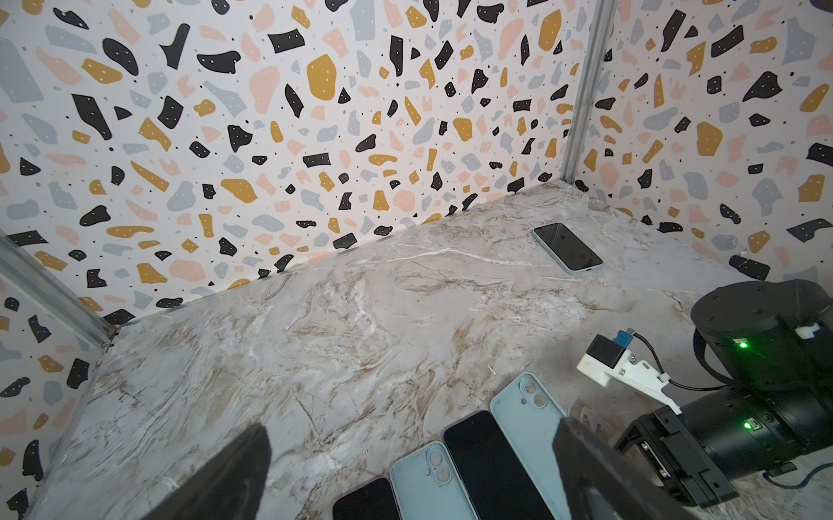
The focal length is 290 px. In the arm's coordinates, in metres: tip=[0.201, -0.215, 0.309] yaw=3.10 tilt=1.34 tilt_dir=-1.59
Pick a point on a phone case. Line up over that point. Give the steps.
Phone case: pixel (429, 490)
Where the gripper would land: below the picture
Error right in the picture ≈ 0.004 m
Error up in the picture ≈ 0.071 m
Picture right, in the arm's axes = (cos(yaw), sin(yaw)) = (cos(3.10), sin(3.10)) = (-0.999, 0.042)
Picture up, in the arm's axes = (-sin(yaw), cos(yaw)) = (-0.042, -0.999)
Move = error right × picture right + error up × picture up = 0.004 × (-0.999, 0.042) + 0.071 × (-0.042, -0.999) = (-0.007, -0.071) m
New position = tip + move = (0.201, -0.215) + (-0.007, -0.071) = (0.194, -0.286) m
Distance to move = √((-0.007)² + (-0.071)²) = 0.071 m
Lined up already (within 0.02 m)? 0.071 ≥ 0.02, so no
